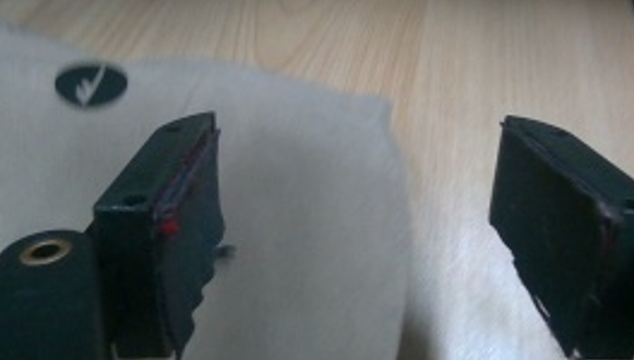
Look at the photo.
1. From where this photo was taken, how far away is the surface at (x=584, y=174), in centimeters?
Along the camera's viewing axis, the surface at (x=584, y=174) is 7.8 cm out.
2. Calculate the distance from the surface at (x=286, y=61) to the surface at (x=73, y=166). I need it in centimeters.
The vector from the surface at (x=286, y=61) to the surface at (x=73, y=166) has a length of 7.3 cm.
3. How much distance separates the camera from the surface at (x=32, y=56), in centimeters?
The z-distance from the camera to the surface at (x=32, y=56) is 16.3 cm.
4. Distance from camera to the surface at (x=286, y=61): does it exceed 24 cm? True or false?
false
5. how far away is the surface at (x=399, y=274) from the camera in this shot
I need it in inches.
Along the camera's viewing axis, the surface at (x=399, y=274) is 5.2 in out.
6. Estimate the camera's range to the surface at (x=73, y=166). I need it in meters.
The range from the camera to the surface at (x=73, y=166) is 0.142 m.
